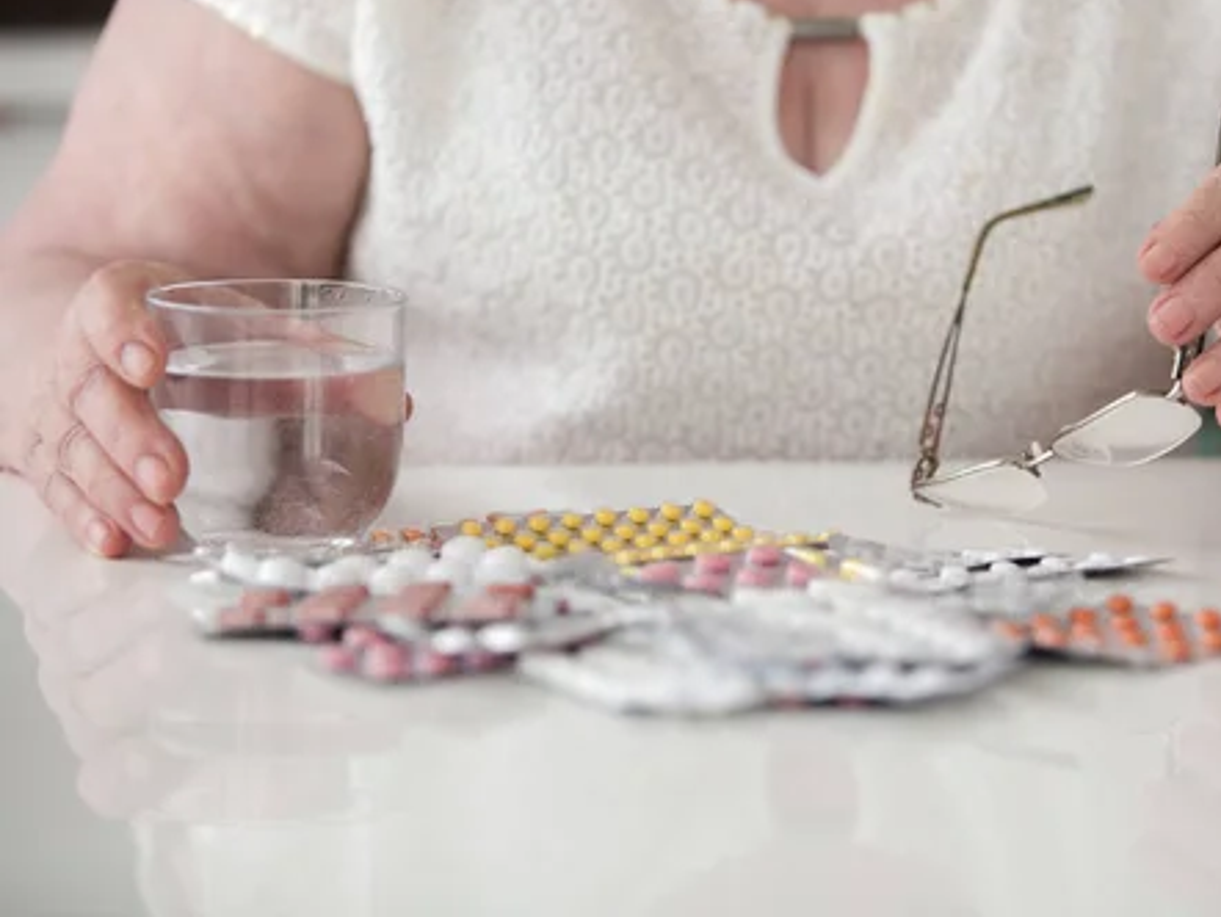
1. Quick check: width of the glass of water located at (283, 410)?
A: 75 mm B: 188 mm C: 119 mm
A
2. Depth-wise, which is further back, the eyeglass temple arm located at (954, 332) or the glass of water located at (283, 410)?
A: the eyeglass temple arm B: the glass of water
A
